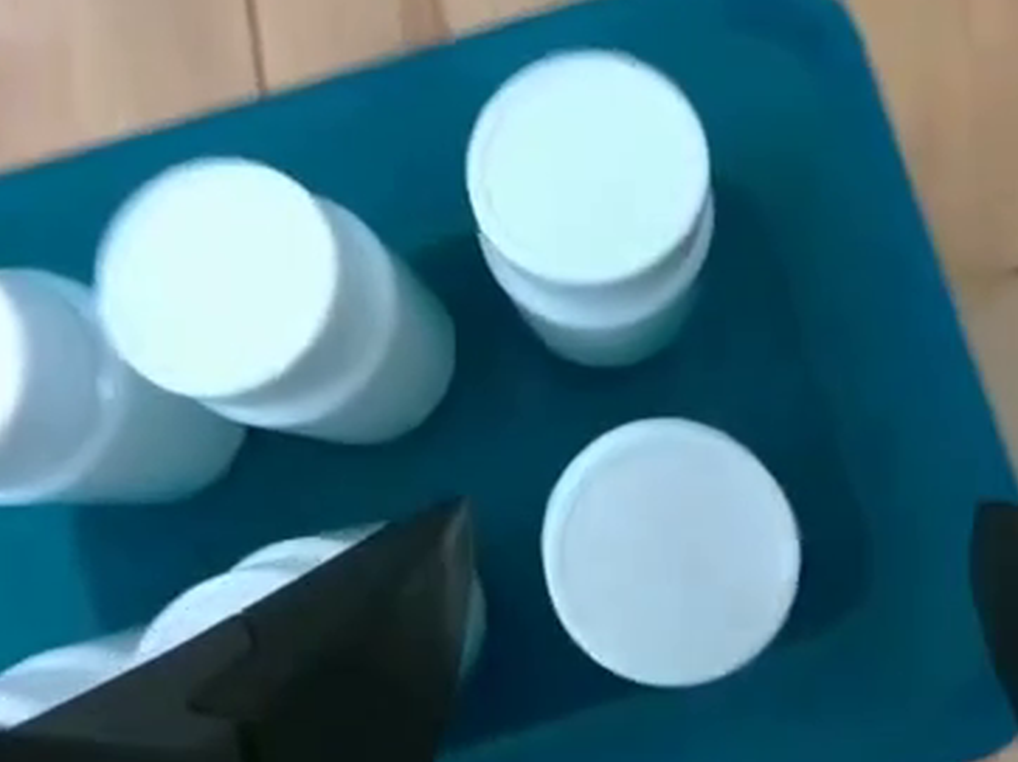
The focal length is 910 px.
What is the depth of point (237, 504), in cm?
20.6
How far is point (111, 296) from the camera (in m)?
0.132
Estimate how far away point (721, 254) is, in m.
0.215
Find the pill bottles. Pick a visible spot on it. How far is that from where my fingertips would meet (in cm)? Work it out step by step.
Where the fingertips would meet: at (728, 539), depth ≈ 11.0 cm
Pill bottles: at (589, 147), depth ≈ 13.4 cm
Ahead = object depth - fingertip depth = 13.4 - 11.0 = 2.4 cm
Right of the fingertips ≈ -1.8 cm
Down from the fingertips ≈ -5.3 cm
Total distance = sqrt(ahead^2 + right^2 + down^2) = sqrt(2.4^2 + (-1.8)^2 + (-5.3)^2) = 6.1 cm
